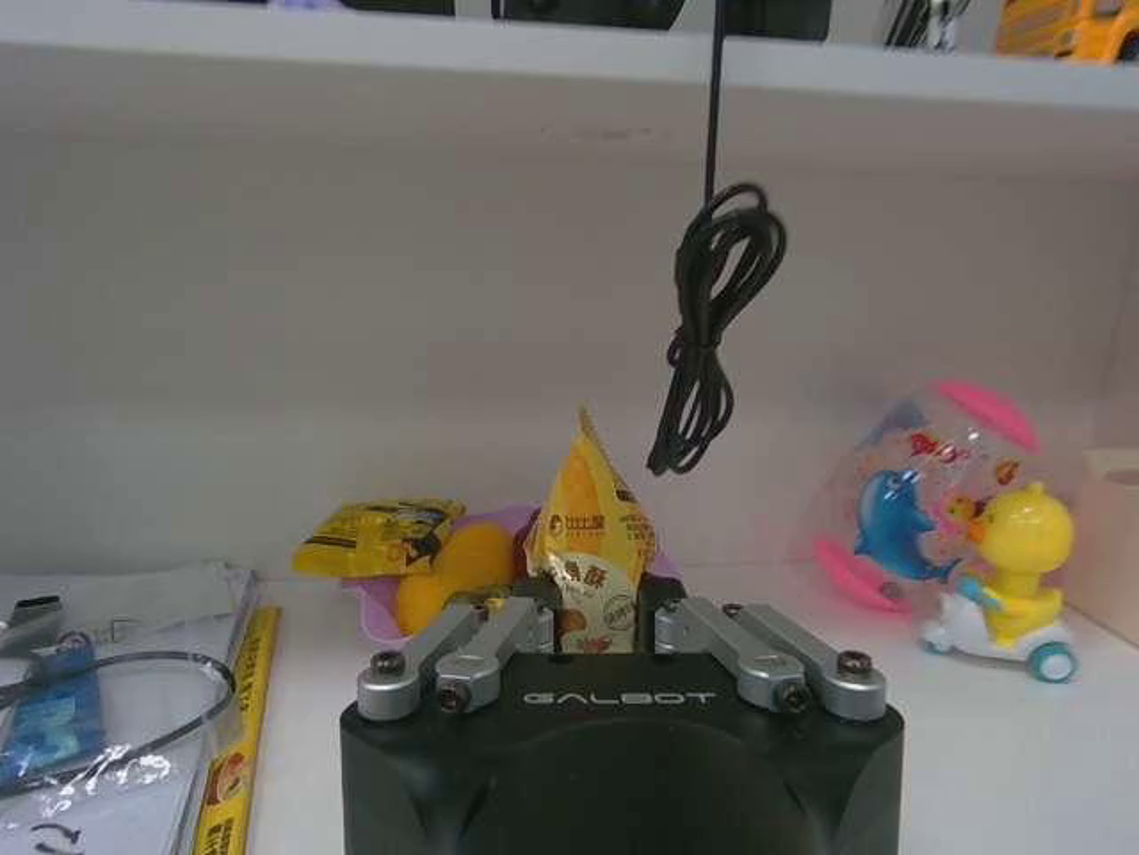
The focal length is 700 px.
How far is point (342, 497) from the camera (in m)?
0.551
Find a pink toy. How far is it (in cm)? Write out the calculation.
Position in the image: (903, 497)
Opposite edges: (842, 588), (992, 394)
Apparent size = √((992 - 842)² + (588 - 394)²) = 245 px
True size ≈ 17.9 cm
Depth = focal length · true size / apparent size = 700 · 17.9 / 245 = 51.1 cm
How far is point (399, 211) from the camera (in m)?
0.500
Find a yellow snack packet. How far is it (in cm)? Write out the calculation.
Position in the image: (378, 538)
Opposite edges: (305, 542), (447, 535)
Apparent size = √((447 - 305)² + (542 - 535)²) = 142 px
True size ≈ 9.1 cm
Depth = focal length · true size / apparent size = 700 · 9.1 / 142 = 44.9 cm
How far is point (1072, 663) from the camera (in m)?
0.437
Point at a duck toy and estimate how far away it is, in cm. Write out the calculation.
Position in the image: (1002, 615)
Opposite edges: (996, 657), (1042, 487)
Apparent size = √((1042 - 996)² + (657 - 487)²) = 176 px
True size ≈ 11.4 cm
Depth = focal length · true size / apparent size = 700 · 11.4 / 176 = 45.3 cm
